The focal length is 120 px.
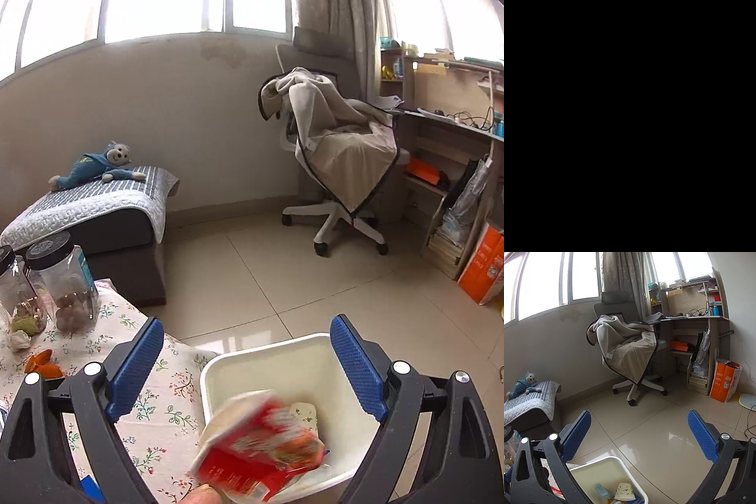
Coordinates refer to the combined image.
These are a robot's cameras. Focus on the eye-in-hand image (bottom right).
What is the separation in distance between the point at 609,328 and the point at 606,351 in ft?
0.583

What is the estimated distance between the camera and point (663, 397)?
42.12 inches

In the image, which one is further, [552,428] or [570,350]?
[570,350]

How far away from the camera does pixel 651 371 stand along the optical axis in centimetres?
151.2

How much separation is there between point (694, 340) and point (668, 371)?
0.517 m

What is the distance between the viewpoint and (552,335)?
3.207 feet

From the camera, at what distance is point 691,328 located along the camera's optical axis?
3.712 ft

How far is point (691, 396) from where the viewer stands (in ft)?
3.266

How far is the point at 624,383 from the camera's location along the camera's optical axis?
1.278 metres

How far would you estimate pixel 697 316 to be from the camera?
748mm

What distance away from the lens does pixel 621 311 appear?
1.168 metres

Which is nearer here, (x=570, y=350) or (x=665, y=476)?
(x=665, y=476)

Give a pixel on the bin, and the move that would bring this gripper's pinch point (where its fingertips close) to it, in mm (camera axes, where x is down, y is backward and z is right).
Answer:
(609,462), offset (247, -199, -90)

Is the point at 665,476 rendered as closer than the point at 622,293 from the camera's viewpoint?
Yes

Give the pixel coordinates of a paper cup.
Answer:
[624, 492]

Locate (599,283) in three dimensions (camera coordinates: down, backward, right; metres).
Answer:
(-1.144, -1.077, -0.393)

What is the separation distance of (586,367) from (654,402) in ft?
2.685

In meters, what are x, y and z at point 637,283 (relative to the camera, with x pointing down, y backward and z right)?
(-1.119, -1.084, 0.055)

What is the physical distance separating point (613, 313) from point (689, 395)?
1.055 meters
